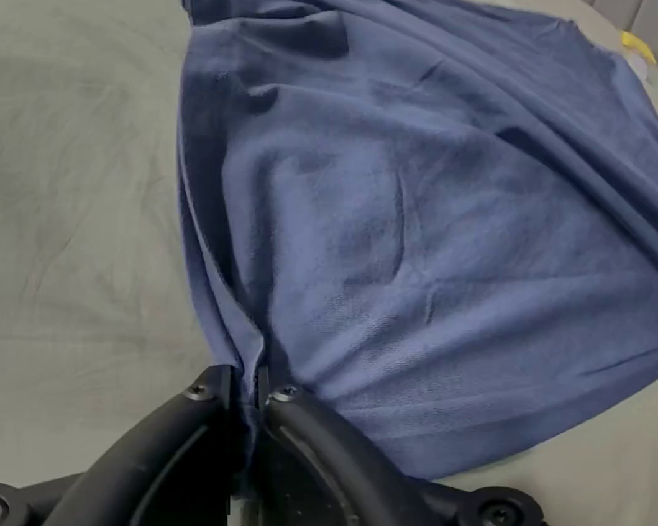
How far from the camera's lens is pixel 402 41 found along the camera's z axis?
0.193 metres

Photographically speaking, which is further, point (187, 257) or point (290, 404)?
point (187, 257)

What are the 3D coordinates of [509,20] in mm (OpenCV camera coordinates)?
(209, -241, 292)

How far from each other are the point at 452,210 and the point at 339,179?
0.049 metres

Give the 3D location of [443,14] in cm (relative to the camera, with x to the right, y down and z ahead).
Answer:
(11.2, -20.7, 25.0)

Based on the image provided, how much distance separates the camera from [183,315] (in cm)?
10.6

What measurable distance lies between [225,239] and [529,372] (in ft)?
0.409

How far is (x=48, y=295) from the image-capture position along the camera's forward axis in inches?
3.59

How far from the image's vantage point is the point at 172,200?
12.1cm

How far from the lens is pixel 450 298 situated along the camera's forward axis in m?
0.125

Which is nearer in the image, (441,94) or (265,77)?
(265,77)

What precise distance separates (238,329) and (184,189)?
56 millimetres

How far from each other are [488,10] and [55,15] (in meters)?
0.411

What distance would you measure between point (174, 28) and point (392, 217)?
18.2 centimetres

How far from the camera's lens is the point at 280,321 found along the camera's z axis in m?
0.112

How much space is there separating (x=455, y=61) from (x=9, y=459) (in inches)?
11.34

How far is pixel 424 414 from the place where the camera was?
10.9 cm

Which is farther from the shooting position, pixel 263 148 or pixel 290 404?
pixel 263 148

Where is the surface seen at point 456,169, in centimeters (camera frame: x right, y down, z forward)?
(6.0, -4.0, 15.3)

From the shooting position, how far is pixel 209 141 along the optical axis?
5.08 inches

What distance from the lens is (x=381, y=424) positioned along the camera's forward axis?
10.4 cm
